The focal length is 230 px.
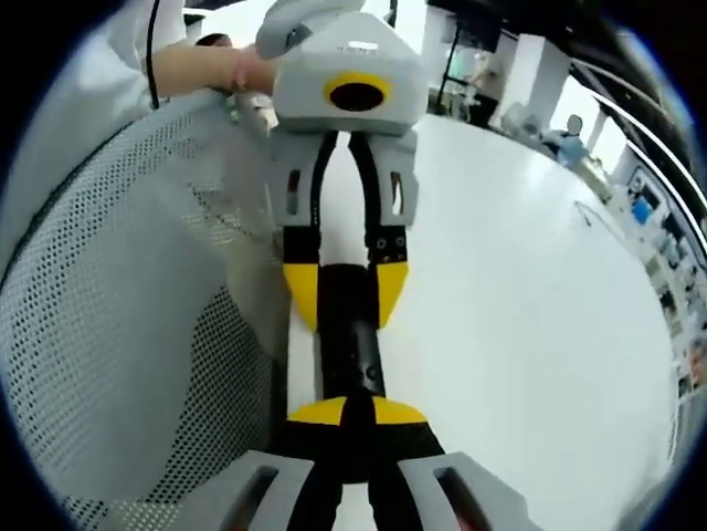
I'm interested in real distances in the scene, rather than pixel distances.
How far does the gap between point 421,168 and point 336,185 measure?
0.477ft

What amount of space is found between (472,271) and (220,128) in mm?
272

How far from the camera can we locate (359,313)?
0.507ft

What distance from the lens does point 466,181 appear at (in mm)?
311

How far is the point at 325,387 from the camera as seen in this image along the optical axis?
0.436ft

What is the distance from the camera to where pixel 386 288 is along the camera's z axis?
0.489 feet

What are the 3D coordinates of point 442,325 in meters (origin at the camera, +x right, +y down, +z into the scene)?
(0.068, 0.031, 0.171)

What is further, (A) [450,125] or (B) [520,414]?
(A) [450,125]

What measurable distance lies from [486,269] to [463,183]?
6.85 inches

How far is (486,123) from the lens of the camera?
5.561 feet

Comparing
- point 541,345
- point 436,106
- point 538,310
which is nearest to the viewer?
point 541,345

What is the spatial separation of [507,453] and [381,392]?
11.6 centimetres

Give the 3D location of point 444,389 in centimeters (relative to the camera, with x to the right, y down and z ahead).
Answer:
(6.3, 7.2, 14.3)

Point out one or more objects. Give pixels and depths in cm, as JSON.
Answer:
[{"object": "remote control", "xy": [356, 354], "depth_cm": 13.9}]

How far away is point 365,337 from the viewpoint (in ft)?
0.480

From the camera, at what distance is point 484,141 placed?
0.492 meters

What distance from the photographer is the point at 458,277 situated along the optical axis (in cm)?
20.0

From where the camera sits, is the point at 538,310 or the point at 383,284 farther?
the point at 538,310
